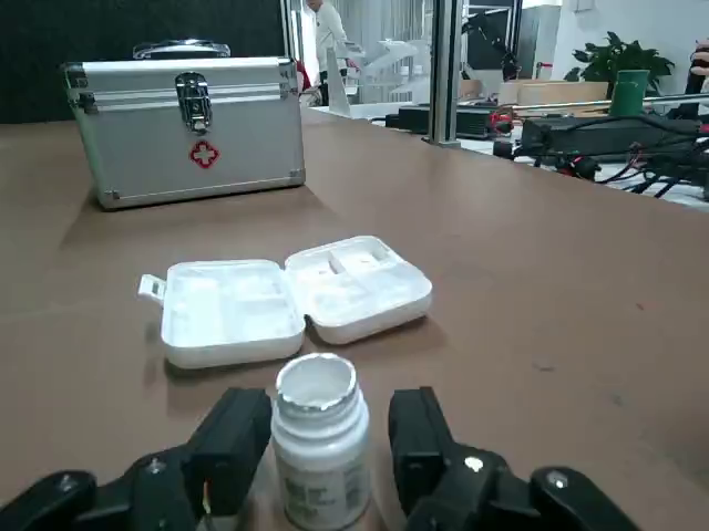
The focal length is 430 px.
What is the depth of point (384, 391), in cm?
21.0
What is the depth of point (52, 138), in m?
1.130
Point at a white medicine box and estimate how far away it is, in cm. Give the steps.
Position in the image: (288, 298)
Opposite edges: (162, 320), (429, 281)
Size in the image = sqrt((429 - 162)^2 + (320 - 281)^2) = 270 px
Real size ≈ 15.3 cm
Distance = focal length * real size / size in the image = 430 * 15.3 / 270 = 24.4 cm
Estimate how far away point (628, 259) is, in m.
0.339
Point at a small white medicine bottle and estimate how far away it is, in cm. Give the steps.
Position in the image: (318, 437)
Opposite edges: (274, 443), (368, 440)
Size in the image = sqrt((368 - 274)^2 + (443 - 440)^2) = 94 px
Real size ≈ 3.0 cm
Distance = focal length * real size / size in the image = 430 * 3.0 / 94 = 13.7 cm
